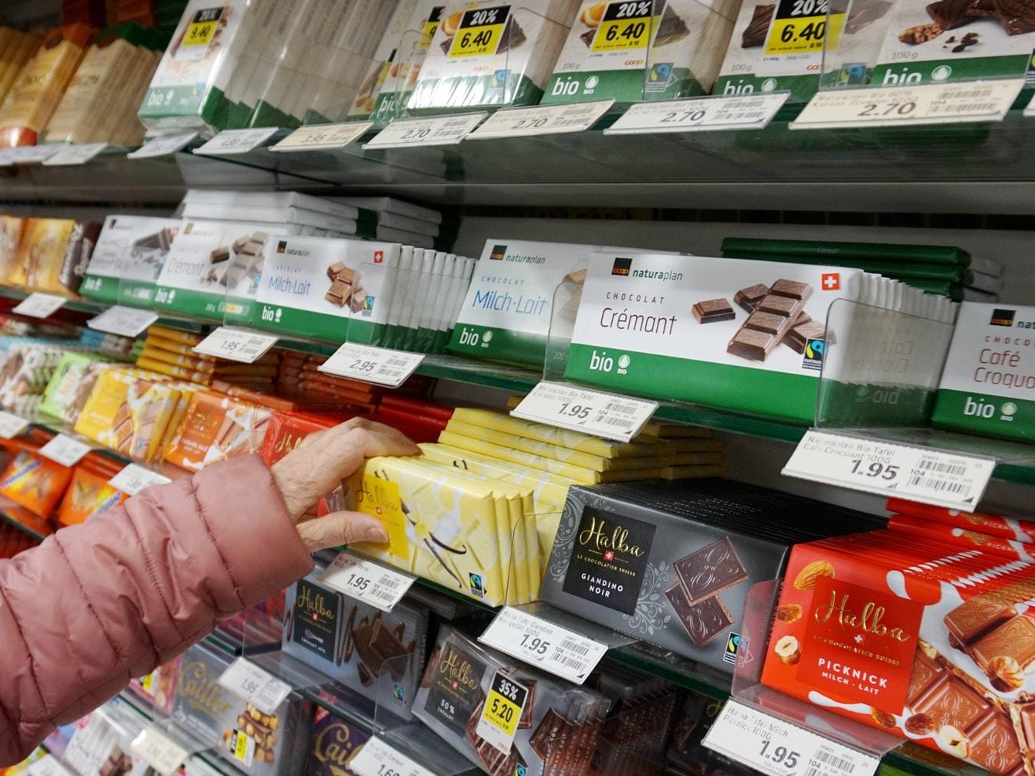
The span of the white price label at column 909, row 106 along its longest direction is 96 mm.
